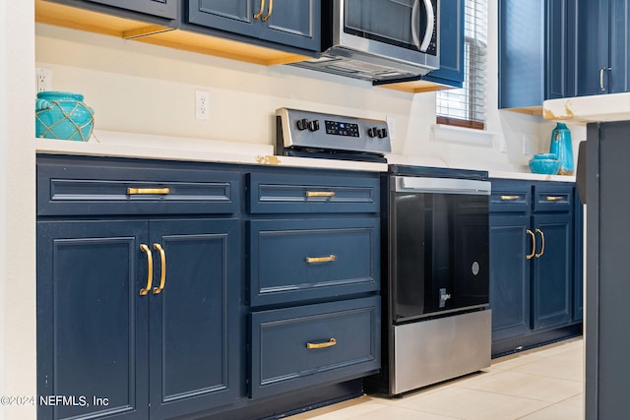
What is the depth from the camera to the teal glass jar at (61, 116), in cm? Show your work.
Edge pixels: (35, 116), (94, 116)
True size parallel to the image plane ~ 17.0 cm
Size in pixels = 94 - 35 = 59 px
Focal length ~ 760 px
Depth = focal length * true size / size in pixels = 760 * 17.0 / 59 = 219.0 cm
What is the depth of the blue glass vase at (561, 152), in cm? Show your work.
Edge pixels: (558, 122), (563, 174)
True size parallel to the image plane ~ 34.4 cm
Size in pixels = sqrt((563 - 558)**2 + (174 - 122)**2) = 52 px
Depth = focal length * true size / size in pixels = 760 * 34.4 / 52 = 502.8 cm
